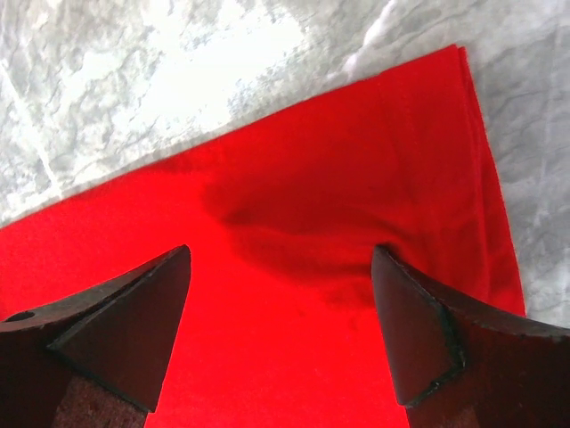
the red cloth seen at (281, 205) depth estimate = 147 millimetres
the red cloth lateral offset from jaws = Right: 1 millimetre
